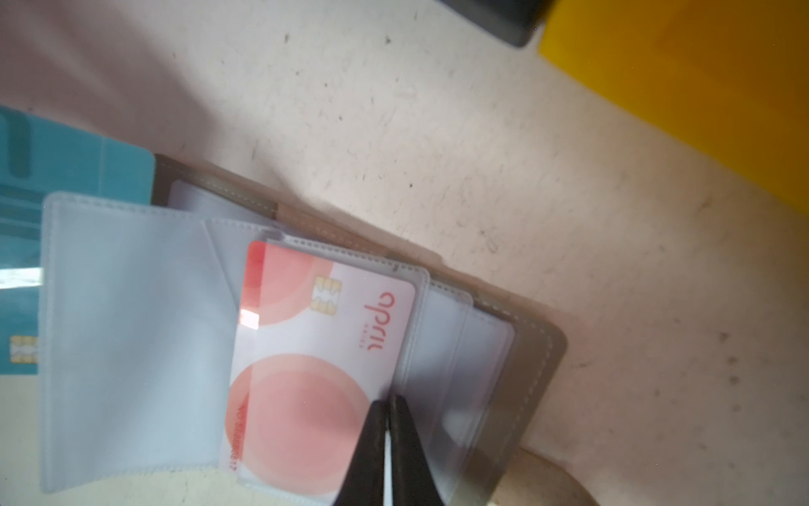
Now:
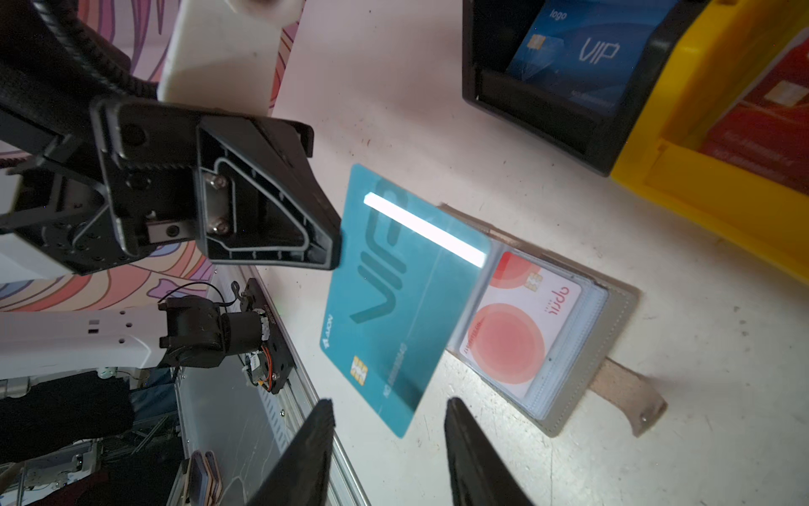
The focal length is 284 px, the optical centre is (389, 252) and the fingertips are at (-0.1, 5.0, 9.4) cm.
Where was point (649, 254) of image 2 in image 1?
[583, 238]
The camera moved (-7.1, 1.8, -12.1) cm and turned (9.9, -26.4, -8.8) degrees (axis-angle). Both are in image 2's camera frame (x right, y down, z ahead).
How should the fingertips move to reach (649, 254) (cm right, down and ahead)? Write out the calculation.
Same point in image 1: (583, 238)
Lens distortion: small
Corrected for the turn = (583, 238) rotated by (-9.9, 26.4, 8.8) degrees = (900, 363)
Shift in x = 900 − 649 = 251 px
Pixels from centre = 900 − 389 = 511 px
Depth = (focal length × move right − pixels from centre × move ahead) / shift = (284 × (-7.1) − 511 × (-12.1)) / 251 = (-2016.4 − (-6183.1)) / 251 = 4166.7 / 251 = 16.6 cm
Right of the camera = (x − centre x) × depth / focal length = (649 − 389) × 16.6 / 284 = 15.2 cm
Down from the camera = (y − centre y) × depth / focal length = (254 − 252) × 16.6 / 284 = 0.1 cm
From the fingertips = (right, down, depth) − fingertips = (15.2, 0.1, 16.6) − (-0.1, 5.0, 9.4) = (15.3, -4.9, 7.2) cm
Between the fingers? no
